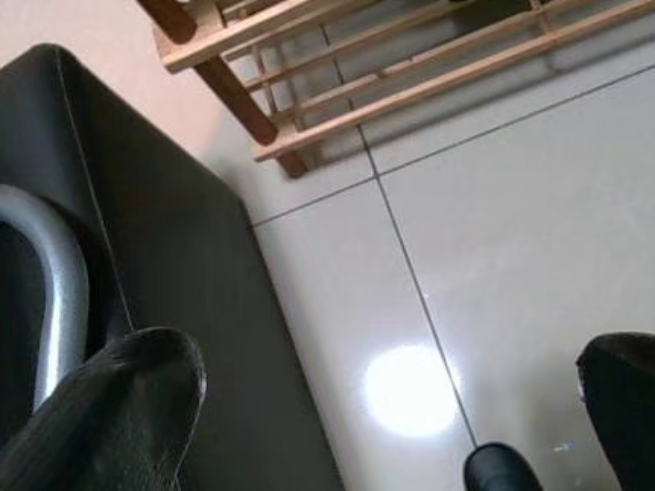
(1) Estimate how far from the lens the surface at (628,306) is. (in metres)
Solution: Around 0.631 metres.
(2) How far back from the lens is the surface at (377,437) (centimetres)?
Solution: About 66.0 centimetres.
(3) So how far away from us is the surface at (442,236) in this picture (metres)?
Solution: 0.696 metres from the camera.
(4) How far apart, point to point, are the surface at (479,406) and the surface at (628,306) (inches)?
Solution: They're about 7.4 inches apart.
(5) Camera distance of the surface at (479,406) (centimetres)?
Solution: It's roughly 64.6 centimetres from the lens.
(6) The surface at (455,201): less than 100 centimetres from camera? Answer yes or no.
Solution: Yes.
